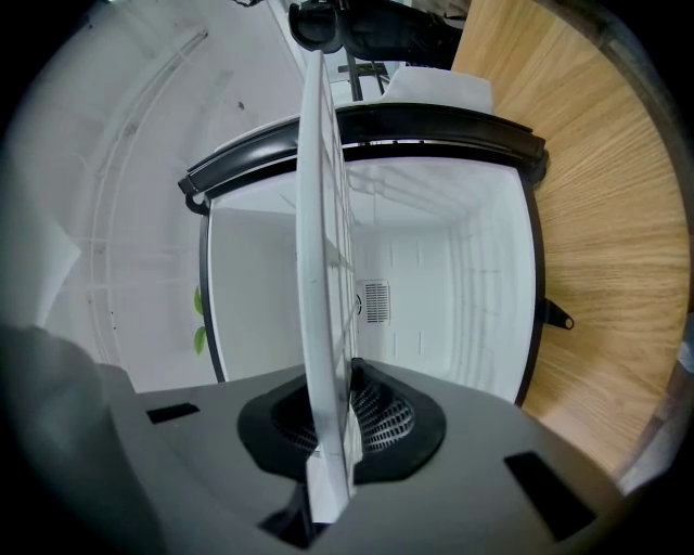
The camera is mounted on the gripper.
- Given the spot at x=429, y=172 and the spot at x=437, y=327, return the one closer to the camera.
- the spot at x=429, y=172
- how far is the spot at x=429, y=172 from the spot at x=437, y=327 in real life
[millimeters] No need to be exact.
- 306 millimeters
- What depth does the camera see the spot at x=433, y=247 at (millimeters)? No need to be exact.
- 327 millimeters
